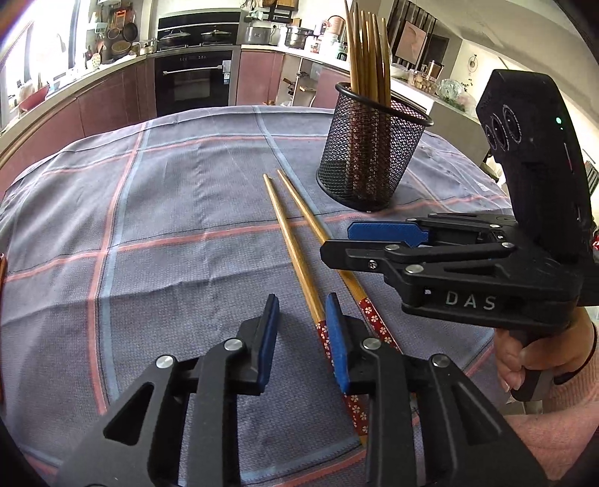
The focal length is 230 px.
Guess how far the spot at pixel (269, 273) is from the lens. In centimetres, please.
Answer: about 14.5 cm
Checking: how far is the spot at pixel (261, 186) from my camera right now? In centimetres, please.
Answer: about 20.1 cm
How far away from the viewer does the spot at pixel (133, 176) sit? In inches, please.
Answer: about 7.0 in
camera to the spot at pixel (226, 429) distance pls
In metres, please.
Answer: about 0.042 m
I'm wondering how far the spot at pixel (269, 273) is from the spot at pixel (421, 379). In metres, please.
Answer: about 0.108 m
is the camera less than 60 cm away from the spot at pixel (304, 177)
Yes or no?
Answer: yes
